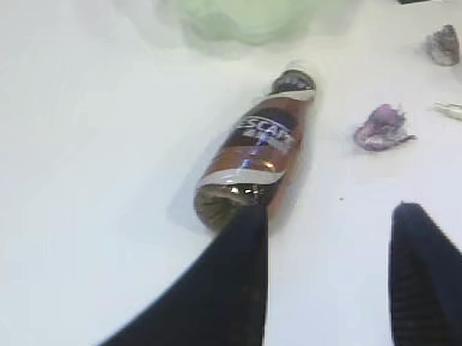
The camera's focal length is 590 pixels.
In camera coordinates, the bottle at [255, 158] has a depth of 0.404 m.
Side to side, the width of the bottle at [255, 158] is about 0.051 m.
